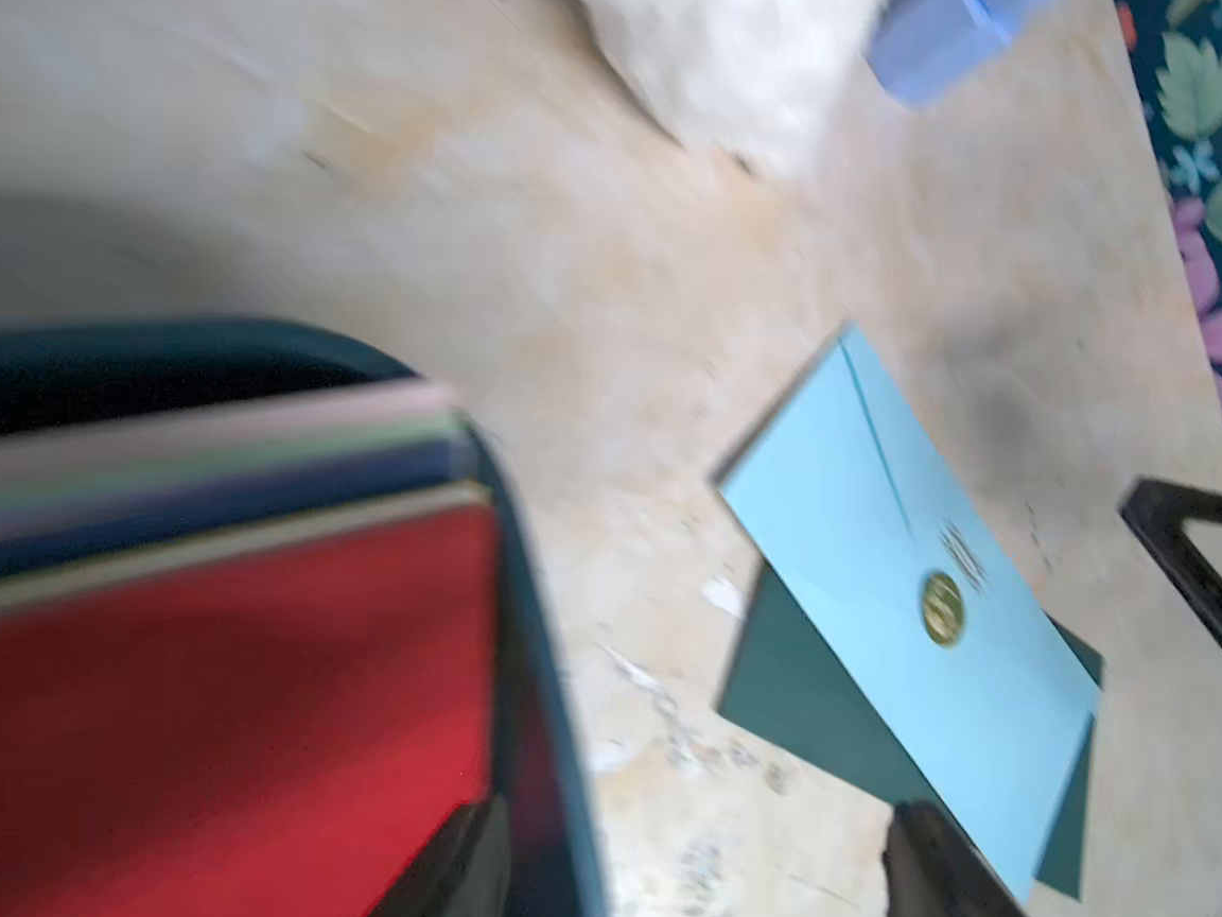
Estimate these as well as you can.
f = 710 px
Looking at this photo, what's the depth of the light blue envelope at pixel (842, 494) (m)? Round it.
=> 0.29 metres.
How long is the light blue envelope at pixel (842, 494), as best you can tell (m)? Round it.
=> 0.22 metres.
So how far away from us is the dark green envelope at pixel (792, 697) in this picture (m)? Round it.
=> 0.26 metres.
